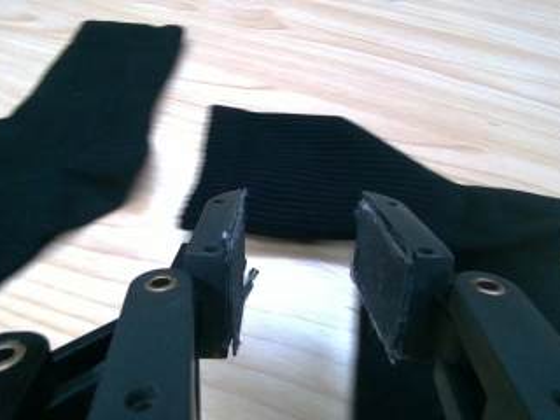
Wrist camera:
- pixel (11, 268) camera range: 0.150 metres
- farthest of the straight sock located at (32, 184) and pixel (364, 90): Pixel (364, 90)
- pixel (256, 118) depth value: 0.191 metres
